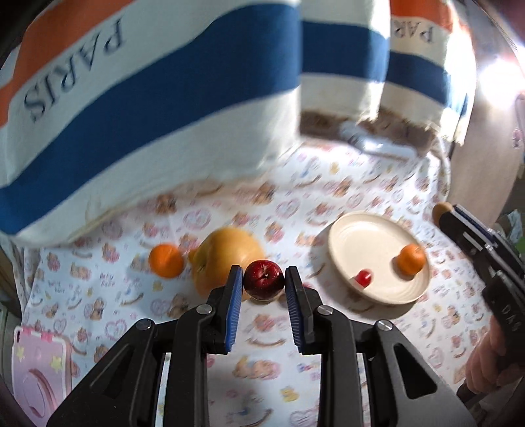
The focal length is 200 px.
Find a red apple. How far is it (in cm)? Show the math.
Pixel: (263, 279)
Endpoints: (260, 301), (267, 259)
Span in the image = √((267 - 260)² + (301 - 259)²) = 43 px
Actual span ≈ 2.8 cm
Distance = focal length · actual span / span in the image = 200 · 2.8 / 43 = 13.0 cm
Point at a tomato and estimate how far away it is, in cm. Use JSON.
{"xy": [364, 278], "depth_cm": 24.5}
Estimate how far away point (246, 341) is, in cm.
19.8
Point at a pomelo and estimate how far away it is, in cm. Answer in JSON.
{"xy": [226, 252], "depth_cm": 19.0}
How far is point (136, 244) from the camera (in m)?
0.26
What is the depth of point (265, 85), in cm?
9.9
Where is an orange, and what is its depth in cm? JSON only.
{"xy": [410, 259], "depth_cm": 25.0}
